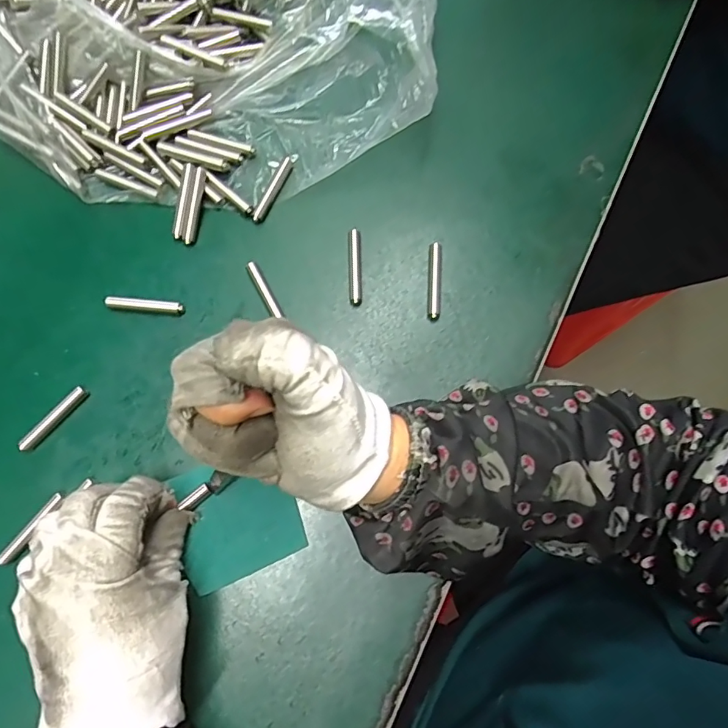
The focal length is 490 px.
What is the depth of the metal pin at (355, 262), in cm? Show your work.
Edge pixels: (354, 228), (355, 306)
Real size: about 5.0 cm
Size in the image = sqrt((355 - 354)^2 + (306 - 228)^2) = 78 px
Distance = focal length * real size / size in the image = 490 * 5.0 / 78 = 31.4 cm
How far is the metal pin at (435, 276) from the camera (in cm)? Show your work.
Edge pixels: (435, 241), (433, 321)
Real size: about 5.0 cm
Size in the image = sqrt((435 - 433)^2 + (321 - 241)^2) = 80 px
Distance = focal length * real size / size in the image = 490 * 5.0 / 80 = 30.6 cm
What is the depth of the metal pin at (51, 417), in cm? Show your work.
Edge pixels: (20, 451), (84, 389)
Real size: about 5.4 cm
Size in the image = sqrt((84 - 20)^2 + (451 - 389)^2) = 89 px
Distance = focal length * real size / size in the image = 490 * 5.4 / 89 = 29.7 cm
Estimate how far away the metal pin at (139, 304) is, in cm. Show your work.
Edge pixels: (103, 302), (184, 309)
Real size: about 5.2 cm
Size in the image = sqrt((184 - 103)^2 + (309 - 302)^2) = 81 px
Distance = focal length * real size / size in the image = 490 * 5.2 / 81 = 31.5 cm
